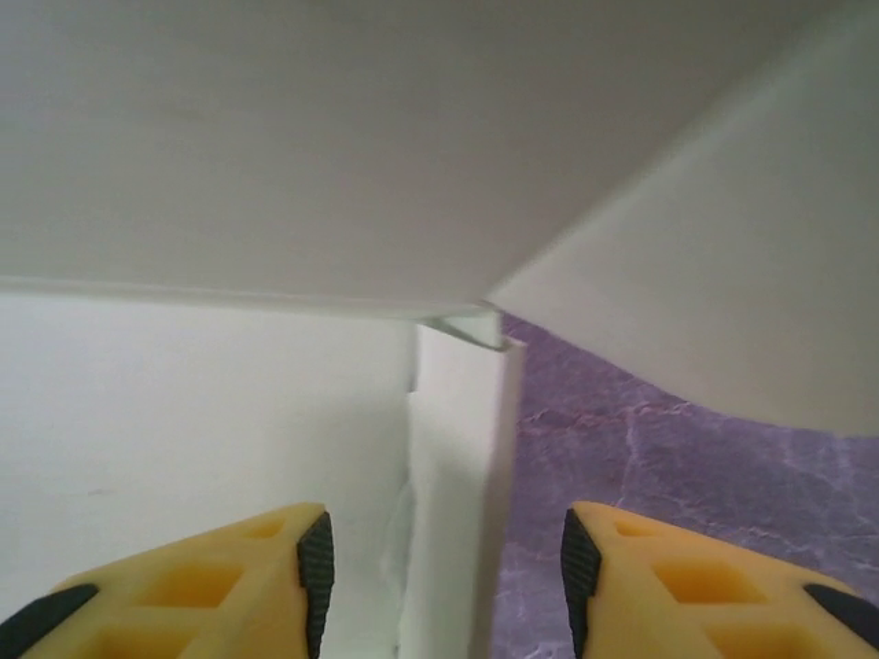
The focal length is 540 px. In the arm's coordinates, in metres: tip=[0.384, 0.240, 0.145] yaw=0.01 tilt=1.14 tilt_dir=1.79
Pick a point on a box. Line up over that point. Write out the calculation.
Box: pixel (460, 453)
Spot straight below the gripper: (460, 535)
Offset right in the picture ~ 0.002 m
Offset up in the picture ~ 0.014 m
Picture right, in the arm's axes = (cos(yaw), sin(yaw)) = (cos(0.01), sin(0.01)) = (1.000, 0.010)
Picture up, in the arm's axes = (-sin(yaw), cos(yaw)) = (-0.010, 1.000)
Move = offset right * picture right + offset up * picture up = 0.002 * (1.000, 0.010) + 0.014 * (-0.010, 1.000) = (0.002, 0.014) m
New position = tip + move = (0.384, 0.240) + (0.002, 0.014) = (0.386, 0.254) m
Length of the move = sqrt(0.002**2 + 0.014**2) = 0.014 m
Lined up to begin with (within 0.02 m)? 0.014 < 0.02, so yes
